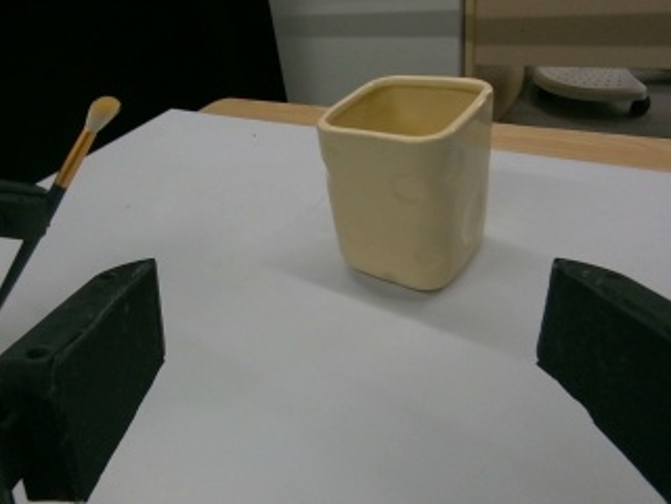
Tell me the distance between the camera and the cup at (x=409, y=179). Reply in plain English.
=> The depth of the cup at (x=409, y=179) is 23.5 cm.
What's the depth of the surface at (x=181, y=465) in this frame? Reply in plain English.
=> The z-distance from the camera to the surface at (x=181, y=465) is 22.3 cm.
Camera-to-surface at (x=365, y=133) range? Reply in plain English.
=> The depth of the surface at (x=365, y=133) is 23.4 cm.
how far is the cup at (x=409, y=179) from the surface at (x=416, y=47) in real life
Reply in plain English.
=> distance from the surface at (x=416, y=47) to the cup at (x=409, y=179) is roughly 139.8 cm
